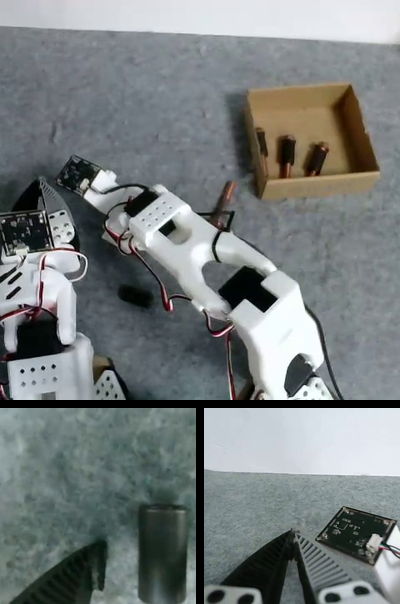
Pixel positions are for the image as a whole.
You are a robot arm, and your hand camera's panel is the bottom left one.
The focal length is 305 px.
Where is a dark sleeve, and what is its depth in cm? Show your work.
Location: (162, 554)
Edges: (139, 554), (187, 555)
Size in pixels = √((187 − 139)² + (555 − 554)²) = 48 px
Actual size ≈ 1.9 cm
Depth = focal length × actual size / size in pixels = 305 × 1.9 / 48 = 12.1 cm
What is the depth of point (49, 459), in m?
0.13
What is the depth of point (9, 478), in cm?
12.8
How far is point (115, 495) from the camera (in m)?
0.13
